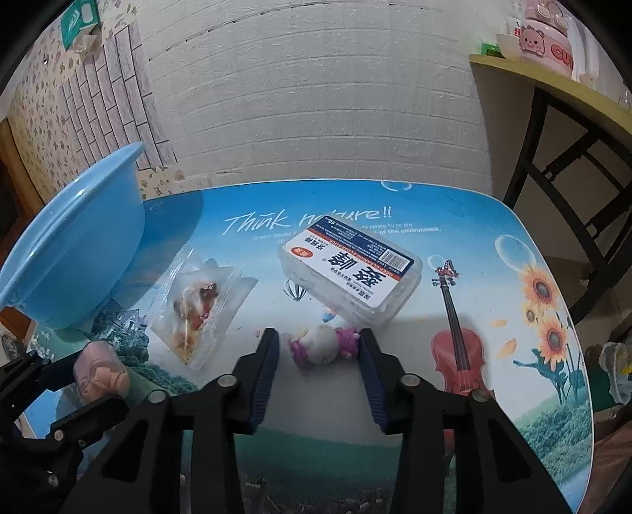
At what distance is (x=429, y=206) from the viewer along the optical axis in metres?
0.210

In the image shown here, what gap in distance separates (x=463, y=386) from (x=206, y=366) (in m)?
0.147

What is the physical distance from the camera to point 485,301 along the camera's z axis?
0.451 ft

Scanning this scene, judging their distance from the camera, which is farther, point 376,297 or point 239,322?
point 239,322

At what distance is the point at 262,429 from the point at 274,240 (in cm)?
13.9

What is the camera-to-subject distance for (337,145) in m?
0.603

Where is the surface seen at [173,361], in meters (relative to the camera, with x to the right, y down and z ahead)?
(-0.091, 0.057, 0.127)

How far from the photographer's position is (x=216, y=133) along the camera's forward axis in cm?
60.3

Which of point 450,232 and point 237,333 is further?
point 450,232

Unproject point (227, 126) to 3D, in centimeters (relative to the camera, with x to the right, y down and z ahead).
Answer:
(-26.0, -42.4, 58.2)

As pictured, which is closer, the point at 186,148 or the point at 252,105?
the point at 252,105

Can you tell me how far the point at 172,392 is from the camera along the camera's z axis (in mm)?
113

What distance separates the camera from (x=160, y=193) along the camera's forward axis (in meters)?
0.805

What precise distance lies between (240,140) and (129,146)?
19.01 inches

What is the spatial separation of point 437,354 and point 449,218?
0.443 feet

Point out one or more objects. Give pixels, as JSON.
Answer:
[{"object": "basin", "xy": [78, 221]}, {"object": "clear floss-pick box", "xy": [351, 269]}]

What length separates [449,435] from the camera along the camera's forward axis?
8.8cm

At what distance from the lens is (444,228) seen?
188 mm
